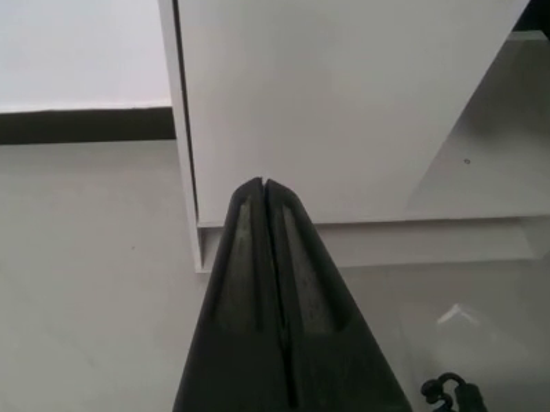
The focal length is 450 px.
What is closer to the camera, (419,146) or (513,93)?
(419,146)

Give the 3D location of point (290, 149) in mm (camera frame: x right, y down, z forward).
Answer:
(11, -46, 368)

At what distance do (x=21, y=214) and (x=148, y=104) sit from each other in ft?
0.740

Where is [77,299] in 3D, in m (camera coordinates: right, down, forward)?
(-0.235, 0.111, 0.514)

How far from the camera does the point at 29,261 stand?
534 millimetres

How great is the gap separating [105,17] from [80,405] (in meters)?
0.429

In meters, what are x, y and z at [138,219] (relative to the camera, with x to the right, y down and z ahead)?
(-0.182, 0.018, 0.583)

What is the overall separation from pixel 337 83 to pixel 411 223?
0.325 meters

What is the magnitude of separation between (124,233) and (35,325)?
15.2 cm

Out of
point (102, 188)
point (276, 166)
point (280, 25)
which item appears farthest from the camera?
point (102, 188)

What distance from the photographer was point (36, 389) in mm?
454

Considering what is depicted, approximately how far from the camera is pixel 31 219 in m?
0.566

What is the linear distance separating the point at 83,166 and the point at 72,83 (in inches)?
4.60

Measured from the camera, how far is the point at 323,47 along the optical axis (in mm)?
293

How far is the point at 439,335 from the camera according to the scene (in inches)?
21.29

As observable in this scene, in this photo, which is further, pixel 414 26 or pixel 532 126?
pixel 532 126

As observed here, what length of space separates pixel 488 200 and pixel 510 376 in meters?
0.200

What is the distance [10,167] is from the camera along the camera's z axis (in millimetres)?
610

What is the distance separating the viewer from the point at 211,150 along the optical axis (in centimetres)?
35.6

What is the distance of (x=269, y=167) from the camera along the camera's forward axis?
0.383 metres

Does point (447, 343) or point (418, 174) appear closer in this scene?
point (418, 174)

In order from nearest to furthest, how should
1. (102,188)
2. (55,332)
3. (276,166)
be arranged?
1. (276,166)
2. (55,332)
3. (102,188)

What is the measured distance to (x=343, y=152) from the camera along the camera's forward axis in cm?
38.0
